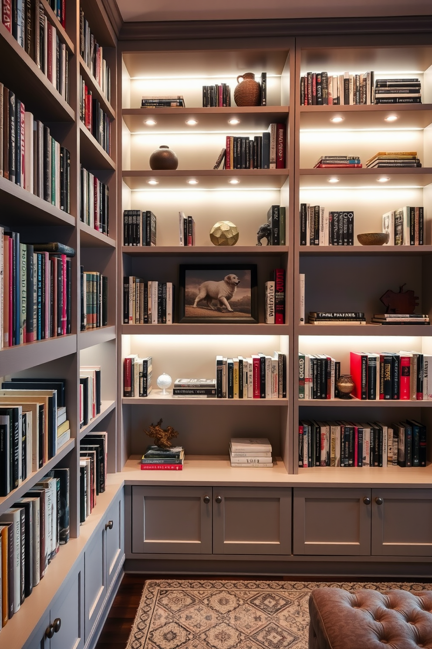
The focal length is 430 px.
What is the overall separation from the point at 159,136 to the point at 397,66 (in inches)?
58.3

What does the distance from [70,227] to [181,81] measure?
1550mm

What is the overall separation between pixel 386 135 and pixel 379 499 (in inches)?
84.3

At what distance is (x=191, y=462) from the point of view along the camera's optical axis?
8.50 feet

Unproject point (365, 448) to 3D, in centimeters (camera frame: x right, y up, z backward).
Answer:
(87, -72, -252)

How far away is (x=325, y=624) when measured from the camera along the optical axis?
138 centimetres

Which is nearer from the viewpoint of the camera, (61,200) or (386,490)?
(61,200)

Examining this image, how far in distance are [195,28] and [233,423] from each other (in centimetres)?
230

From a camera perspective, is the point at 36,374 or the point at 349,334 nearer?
the point at 36,374

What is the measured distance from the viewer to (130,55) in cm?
242

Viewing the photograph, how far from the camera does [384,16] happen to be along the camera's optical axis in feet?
7.63

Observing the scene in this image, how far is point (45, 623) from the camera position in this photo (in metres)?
1.26

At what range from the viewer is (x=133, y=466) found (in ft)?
8.32

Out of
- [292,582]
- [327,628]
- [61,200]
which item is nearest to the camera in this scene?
[327,628]

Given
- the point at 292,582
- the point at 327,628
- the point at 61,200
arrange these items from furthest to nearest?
the point at 292,582 > the point at 61,200 > the point at 327,628

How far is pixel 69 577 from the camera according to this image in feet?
4.77

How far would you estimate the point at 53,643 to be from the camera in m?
1.34

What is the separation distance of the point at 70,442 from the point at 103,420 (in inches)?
33.7

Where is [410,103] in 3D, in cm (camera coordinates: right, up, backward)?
(108, 123, -241)

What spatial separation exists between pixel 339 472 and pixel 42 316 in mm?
1823

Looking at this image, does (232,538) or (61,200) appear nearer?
(61,200)

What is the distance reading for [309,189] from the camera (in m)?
2.71

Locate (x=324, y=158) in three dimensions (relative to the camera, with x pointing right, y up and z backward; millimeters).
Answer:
(614, 938, -2449)
